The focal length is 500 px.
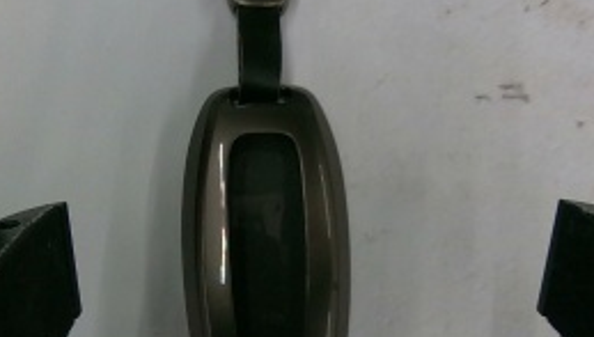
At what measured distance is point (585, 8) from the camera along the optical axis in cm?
16.1

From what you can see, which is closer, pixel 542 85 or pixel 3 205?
pixel 3 205

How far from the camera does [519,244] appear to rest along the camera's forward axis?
144mm

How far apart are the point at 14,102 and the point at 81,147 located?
0.94 inches

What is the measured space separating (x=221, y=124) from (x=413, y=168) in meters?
0.057

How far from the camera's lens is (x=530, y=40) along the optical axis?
157mm

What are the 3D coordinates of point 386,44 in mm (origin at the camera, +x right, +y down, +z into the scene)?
(26, -36, 152)

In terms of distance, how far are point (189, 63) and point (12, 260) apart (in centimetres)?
8.7

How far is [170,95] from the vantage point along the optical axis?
0.143 meters

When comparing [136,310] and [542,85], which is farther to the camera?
[542,85]

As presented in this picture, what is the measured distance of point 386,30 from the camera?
15.3cm

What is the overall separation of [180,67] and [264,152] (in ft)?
0.130

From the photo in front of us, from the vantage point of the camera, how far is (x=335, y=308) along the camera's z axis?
121mm

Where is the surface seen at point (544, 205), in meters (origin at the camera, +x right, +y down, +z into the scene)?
(0.070, 0.011, 0.147)

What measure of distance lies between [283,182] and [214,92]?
0.105 feet

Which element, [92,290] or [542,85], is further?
[542,85]

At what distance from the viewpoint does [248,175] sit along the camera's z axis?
12.7cm

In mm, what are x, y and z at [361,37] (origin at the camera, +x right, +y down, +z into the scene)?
(19, -38, 152)

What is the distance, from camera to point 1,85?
139 millimetres

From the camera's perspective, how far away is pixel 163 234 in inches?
5.31

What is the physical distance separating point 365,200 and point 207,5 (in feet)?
0.242
